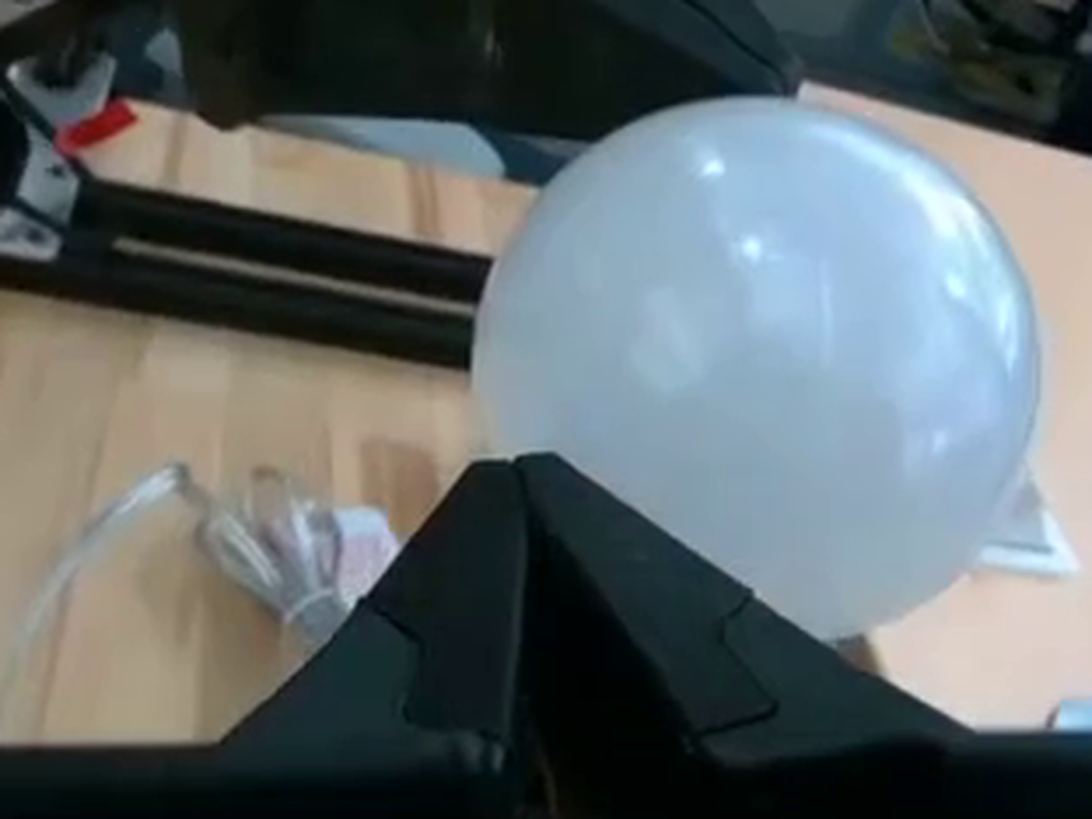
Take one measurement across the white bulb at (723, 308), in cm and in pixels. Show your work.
Physical size ≈ 6.4 cm
Opposite edges: (541, 202), (1018, 481)
Size in pixels = sqrt((1018 - 541)^2 + (481 - 202)^2) = 553 px
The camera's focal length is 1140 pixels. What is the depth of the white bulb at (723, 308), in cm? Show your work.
Depth = focal length * physical size / size in pixels = 1140 * 6.4 / 553 = 13.2 cm
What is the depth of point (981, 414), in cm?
12.5
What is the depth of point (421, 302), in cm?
56.8
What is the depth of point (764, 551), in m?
0.12
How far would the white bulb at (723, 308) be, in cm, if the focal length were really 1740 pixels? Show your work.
Depth = focal length * physical size / size in pixels = 1740 * 6.4 / 553 = 20.1 cm
